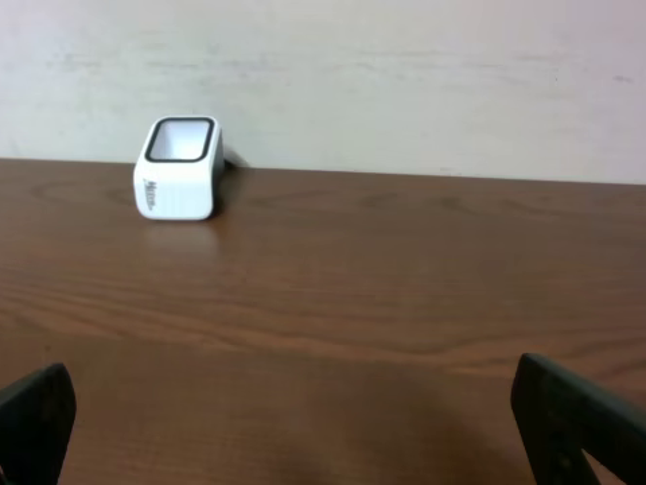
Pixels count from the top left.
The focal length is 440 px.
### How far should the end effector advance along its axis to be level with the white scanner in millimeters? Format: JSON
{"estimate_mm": 388}

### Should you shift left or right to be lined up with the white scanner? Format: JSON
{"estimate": "left"}

